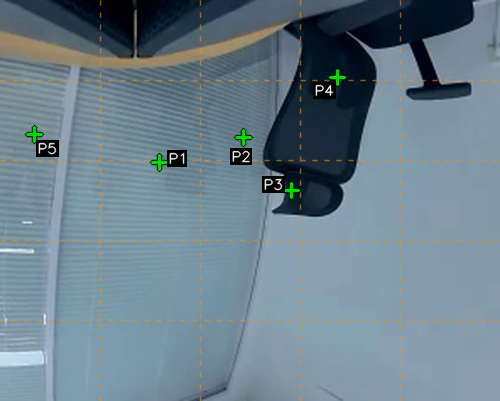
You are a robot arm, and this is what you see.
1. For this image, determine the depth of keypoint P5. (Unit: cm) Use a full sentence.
Keypoint P5 has a depth from the camera of 56.7 centimeters.
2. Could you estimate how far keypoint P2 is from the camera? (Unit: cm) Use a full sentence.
In this image, the depth of keypoint P2 is roughly 127.3 centimeters.
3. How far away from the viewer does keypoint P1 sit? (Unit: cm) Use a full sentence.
The camera is separated from keypoint P1 by 93.1 centimeters.
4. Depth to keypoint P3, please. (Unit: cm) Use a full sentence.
The distance from the camera to keypoint P3 comes out to 93.2 centimeters.
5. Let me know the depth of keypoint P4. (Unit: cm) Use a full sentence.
Along the camera's viewing axis, keypoint P4 is 91.4 centimeters out.
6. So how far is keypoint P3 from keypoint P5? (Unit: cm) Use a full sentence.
The straight-line distance between keypoint P3 and keypoint P5 is 87.7 centimeters.
